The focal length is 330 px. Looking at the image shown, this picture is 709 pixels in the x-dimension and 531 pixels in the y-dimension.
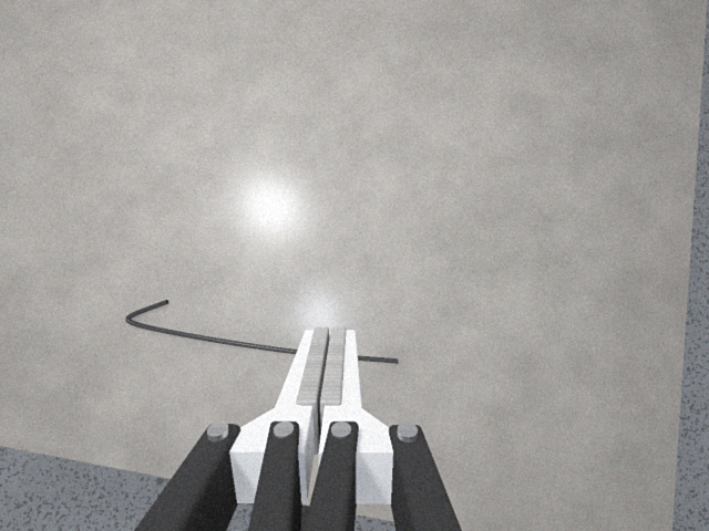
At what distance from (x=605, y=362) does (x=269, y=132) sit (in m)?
0.486

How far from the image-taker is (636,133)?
0.425 meters

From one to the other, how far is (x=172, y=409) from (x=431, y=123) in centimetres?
45.3

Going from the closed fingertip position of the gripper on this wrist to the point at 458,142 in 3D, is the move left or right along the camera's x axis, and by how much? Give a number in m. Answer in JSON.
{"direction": "right", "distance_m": 0.139}

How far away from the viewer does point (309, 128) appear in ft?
1.346

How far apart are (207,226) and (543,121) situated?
0.438 m

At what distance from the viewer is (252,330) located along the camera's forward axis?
0.378 meters

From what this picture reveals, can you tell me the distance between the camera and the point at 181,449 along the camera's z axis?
1.179ft

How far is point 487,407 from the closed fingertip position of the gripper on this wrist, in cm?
32.3

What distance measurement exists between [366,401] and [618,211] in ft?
1.265

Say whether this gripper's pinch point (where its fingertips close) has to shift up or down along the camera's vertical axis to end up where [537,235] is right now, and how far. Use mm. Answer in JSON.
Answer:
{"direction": "up", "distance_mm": 69}

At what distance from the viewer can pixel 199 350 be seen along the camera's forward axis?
14.68 inches

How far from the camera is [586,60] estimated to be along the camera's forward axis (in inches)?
17.15

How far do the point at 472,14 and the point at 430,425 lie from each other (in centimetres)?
52.1

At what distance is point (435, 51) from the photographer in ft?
1.409

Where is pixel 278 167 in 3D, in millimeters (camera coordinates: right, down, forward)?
(-92, -119, 403)

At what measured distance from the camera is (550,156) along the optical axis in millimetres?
417

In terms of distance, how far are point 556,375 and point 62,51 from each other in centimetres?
71.5

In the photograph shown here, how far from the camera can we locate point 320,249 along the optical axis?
392 mm

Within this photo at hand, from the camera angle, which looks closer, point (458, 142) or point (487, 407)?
point (487, 407)

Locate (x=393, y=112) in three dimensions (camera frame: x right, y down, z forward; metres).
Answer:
(0.049, -0.193, 0.417)

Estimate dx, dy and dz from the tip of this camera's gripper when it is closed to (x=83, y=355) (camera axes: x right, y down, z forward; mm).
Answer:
(-292, 68, 240)

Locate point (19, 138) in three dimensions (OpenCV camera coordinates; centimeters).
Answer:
(-40.0, -15.2, 39.6)

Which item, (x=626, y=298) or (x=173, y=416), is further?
(x=626, y=298)
